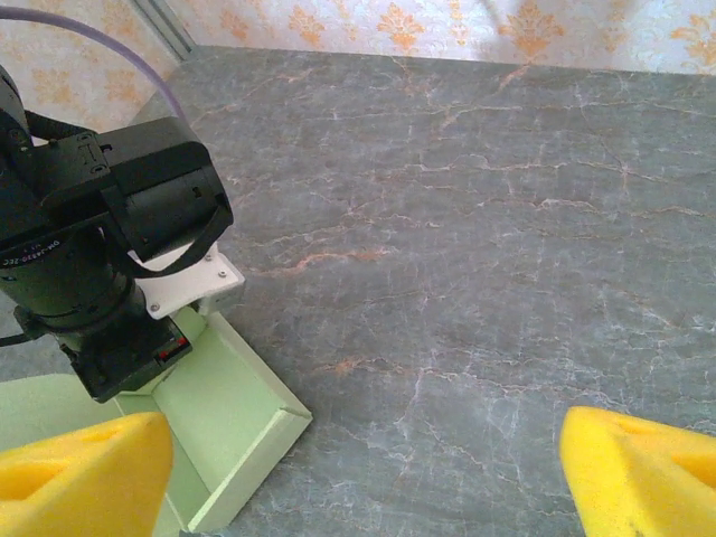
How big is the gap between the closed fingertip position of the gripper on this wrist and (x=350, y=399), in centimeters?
24.9

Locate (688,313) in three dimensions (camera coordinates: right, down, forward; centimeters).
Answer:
(20.9, 3.1, 27.8)

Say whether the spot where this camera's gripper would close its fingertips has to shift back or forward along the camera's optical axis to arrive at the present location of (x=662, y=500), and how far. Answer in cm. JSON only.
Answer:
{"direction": "back", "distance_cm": 2.9}

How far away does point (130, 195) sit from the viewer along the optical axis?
8.59 inches

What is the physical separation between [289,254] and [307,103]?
0.215 meters

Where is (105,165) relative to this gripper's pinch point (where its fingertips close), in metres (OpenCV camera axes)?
(-0.121, -0.082, 0.111)

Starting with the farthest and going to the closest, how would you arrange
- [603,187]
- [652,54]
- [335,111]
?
[335,111] → [652,54] → [603,187]

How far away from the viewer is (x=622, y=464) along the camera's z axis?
7.3 centimetres

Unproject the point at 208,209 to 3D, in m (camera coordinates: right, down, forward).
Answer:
(-0.087, -0.031, 0.247)

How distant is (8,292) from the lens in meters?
0.222

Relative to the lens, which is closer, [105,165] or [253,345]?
[105,165]

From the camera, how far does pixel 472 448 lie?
286mm

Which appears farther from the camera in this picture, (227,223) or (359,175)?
(359,175)

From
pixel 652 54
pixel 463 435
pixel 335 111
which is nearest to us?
pixel 463 435

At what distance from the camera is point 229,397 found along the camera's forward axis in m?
0.368

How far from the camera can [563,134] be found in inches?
14.88

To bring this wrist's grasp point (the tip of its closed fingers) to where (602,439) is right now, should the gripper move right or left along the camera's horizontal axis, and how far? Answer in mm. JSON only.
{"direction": "right", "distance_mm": 43}

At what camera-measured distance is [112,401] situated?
0.358 meters

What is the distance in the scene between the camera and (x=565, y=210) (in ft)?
1.125

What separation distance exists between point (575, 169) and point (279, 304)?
0.917 feet

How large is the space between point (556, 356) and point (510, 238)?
0.099 meters

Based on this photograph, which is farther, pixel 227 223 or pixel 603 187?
pixel 603 187

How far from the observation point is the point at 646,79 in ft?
1.229

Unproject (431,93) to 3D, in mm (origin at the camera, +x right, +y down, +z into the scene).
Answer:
(73, -182, 462)

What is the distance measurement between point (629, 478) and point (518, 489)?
0.740 ft

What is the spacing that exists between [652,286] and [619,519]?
0.268 m

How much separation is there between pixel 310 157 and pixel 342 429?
291 millimetres
